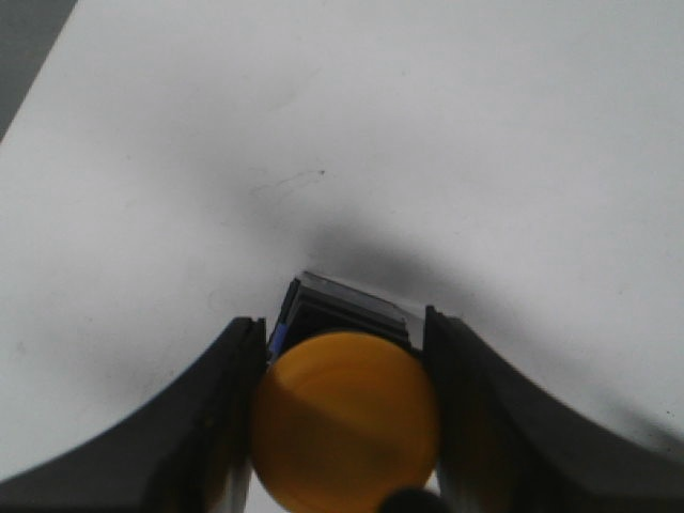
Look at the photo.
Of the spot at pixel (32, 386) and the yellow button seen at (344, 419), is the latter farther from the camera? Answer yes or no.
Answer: no
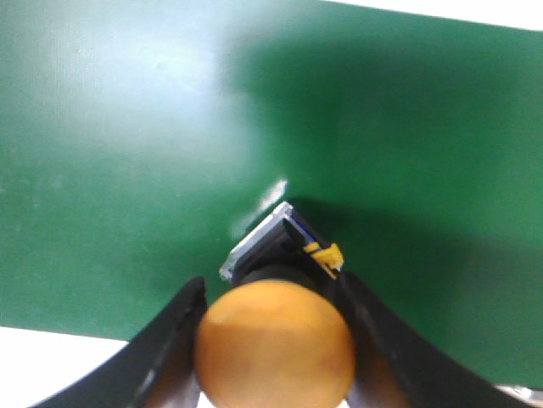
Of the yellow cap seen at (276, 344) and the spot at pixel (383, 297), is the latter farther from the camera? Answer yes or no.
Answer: yes
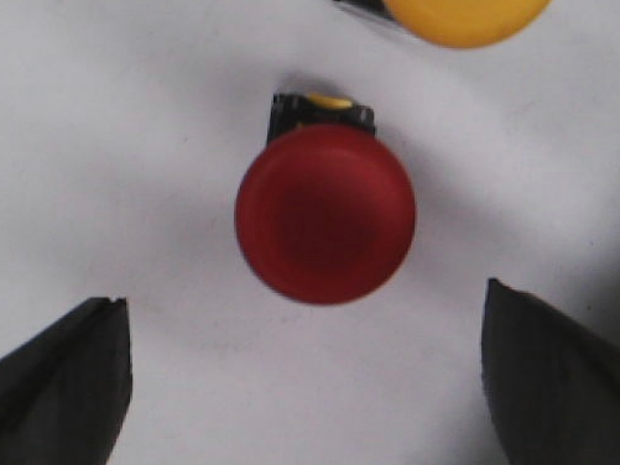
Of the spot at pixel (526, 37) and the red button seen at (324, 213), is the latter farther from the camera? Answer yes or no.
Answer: no
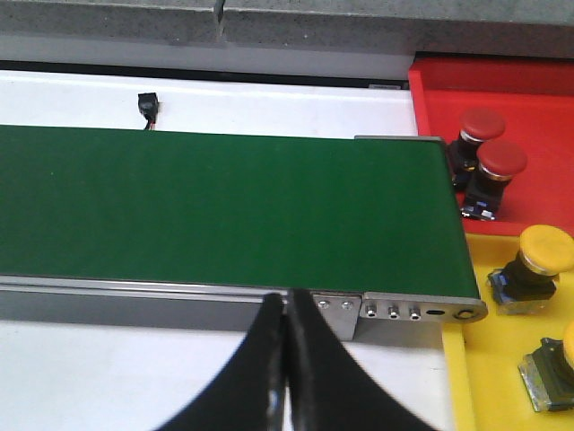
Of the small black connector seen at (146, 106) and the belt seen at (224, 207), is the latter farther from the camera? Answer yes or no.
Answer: no
